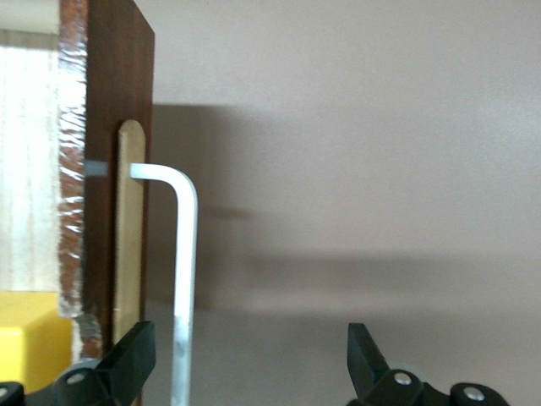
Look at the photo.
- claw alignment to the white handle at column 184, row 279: Left 3.1 cm, then up 2.9 cm
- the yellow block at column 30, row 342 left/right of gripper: Left
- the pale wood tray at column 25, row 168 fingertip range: 16.1 cm
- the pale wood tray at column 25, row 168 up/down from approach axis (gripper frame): Up 8.2 cm
